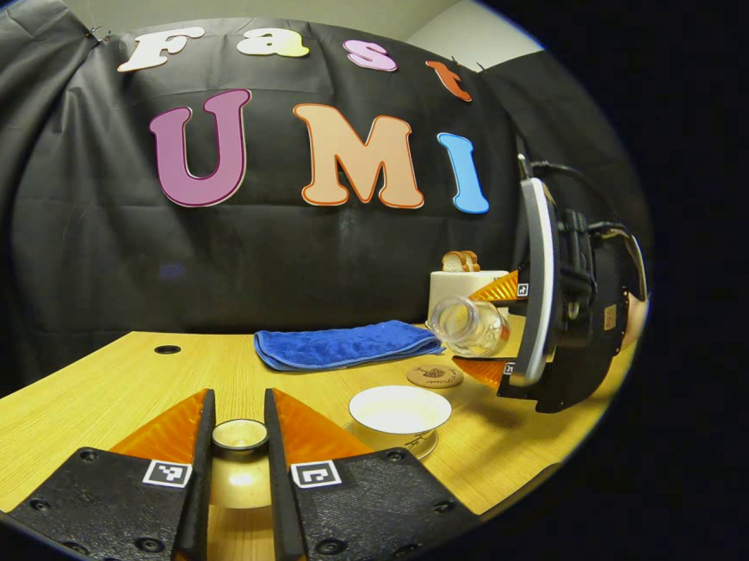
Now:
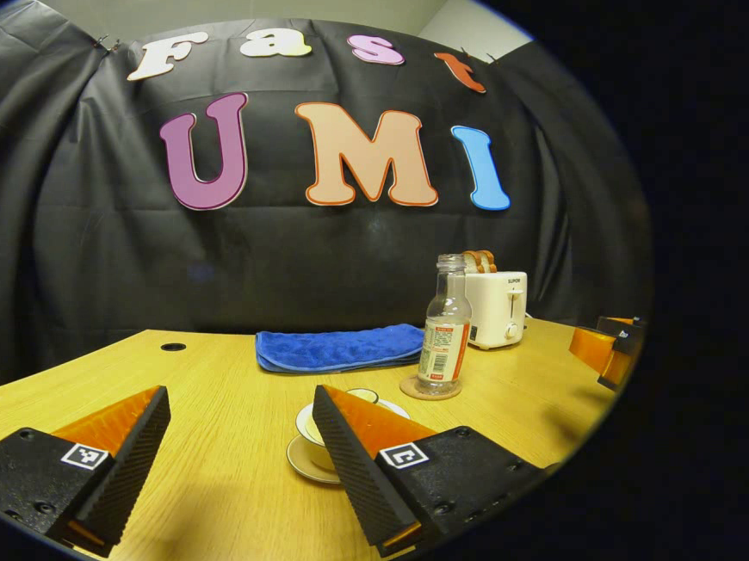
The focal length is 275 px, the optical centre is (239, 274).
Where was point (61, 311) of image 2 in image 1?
[42, 313]
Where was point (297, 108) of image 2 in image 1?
[295, 109]
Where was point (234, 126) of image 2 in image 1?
[234, 122]
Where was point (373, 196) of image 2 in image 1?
[364, 198]
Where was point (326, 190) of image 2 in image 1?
[321, 190]
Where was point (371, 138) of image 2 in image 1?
[364, 141]
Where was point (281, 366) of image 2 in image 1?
[290, 364]
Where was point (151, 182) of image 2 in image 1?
[139, 177]
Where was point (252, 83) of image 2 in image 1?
[248, 80]
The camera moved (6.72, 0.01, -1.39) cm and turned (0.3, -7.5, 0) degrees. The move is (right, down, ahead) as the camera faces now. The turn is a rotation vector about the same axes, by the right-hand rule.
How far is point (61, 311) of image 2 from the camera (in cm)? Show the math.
Same point in image 1: (42, 313)
Lens distortion: too large to triangulate
Depth ≈ 65.6 cm
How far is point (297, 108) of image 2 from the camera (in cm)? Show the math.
Same point in image 1: (295, 109)
Lens distortion: too large to triangulate
Depth ≈ 60.5 cm
